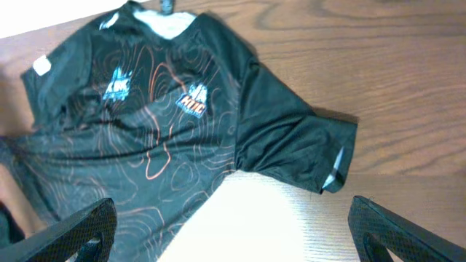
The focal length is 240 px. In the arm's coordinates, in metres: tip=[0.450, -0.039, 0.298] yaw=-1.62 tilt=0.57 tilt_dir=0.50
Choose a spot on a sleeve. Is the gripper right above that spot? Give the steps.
Sleeve: pixel (295, 145)
Spot straight below the gripper: (290, 160)
Error right in the picture ≈ 0.008 m
Error up in the picture ≈ 0.025 m
Picture right, in the arm's axes = (cos(yaw), sin(yaw)) = (cos(-1.62), sin(-1.62)) = (-0.049, -0.999)
Picture up, in the arm's axes = (-sin(yaw), cos(yaw)) = (0.999, -0.049)
Move = error right · picture right + error up · picture up = 0.008 · (-0.049, -0.999) + 0.025 · (0.999, -0.049) = (0.025, -0.009) m
New position = tip + move = (0.450, -0.039) + (0.025, -0.009) = (0.475, -0.048) m
Length of the move = √(0.025² + (-0.009)²) = 0.027 m
Lined up (within 0.02 m)? 0.027 ≥ 0.02, so no
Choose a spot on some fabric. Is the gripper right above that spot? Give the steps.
Fabric: pixel (165, 113)
Spot straight below the gripper: (290, 160)
Error right in the picture ≈ -0.240 m
Error up in the picture ≈ 0.085 m
Picture right, in the arm's axes = (cos(yaw), sin(yaw)) = (cos(-1.62), sin(-1.62)) = (-0.049, -0.999)
Picture up, in the arm's axes = (-sin(yaw), cos(yaw)) = (0.999, -0.049)
Move = error right · picture right + error up · picture up = -0.240 · (-0.049, -0.999) + 0.085 · (0.999, -0.049) = (0.097, 0.236) m
New position = tip + move = (0.450, -0.039) + (0.097, 0.236) = (0.547, 0.197) m
Length of the move = √(0.097² + 0.236²) = 0.255 m
Lined up (within 0.02 m)? 0.255 ≥ 0.02, so no
